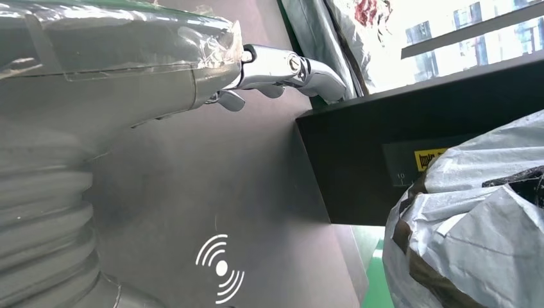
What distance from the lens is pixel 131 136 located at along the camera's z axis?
0.15m
